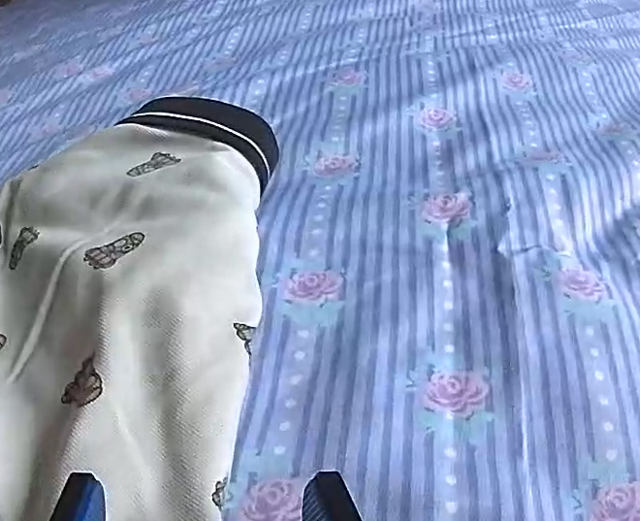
**Is the spot at (x=236, y=249) nearer the camera than the spot at (x=518, y=431) is? Return a boolean.**
false

**Can you tell if the spot at (x=346, y=445) is more than 3 inches away from the camera? Return a boolean.**
true

**What's the as-the-crow-flies distance from the spot at (x=524, y=228) to the spot at (x=236, y=249), in inches? Just the number.**
4.7

**Which one's further back, the spot at (x=95, y=461) or the spot at (x=524, y=228)?**
spot at (x=524, y=228)

**How far off is the spot at (x=346, y=445) from the spot at (x=518, y=431), in inches? Just the number.**
2.1

**How far from the camera would you say the spot at (x=418, y=217) is, in inches? Just the number.**
9.7

**Range to the spot at (x=8, y=186), in inches? Just the number.**
9.8

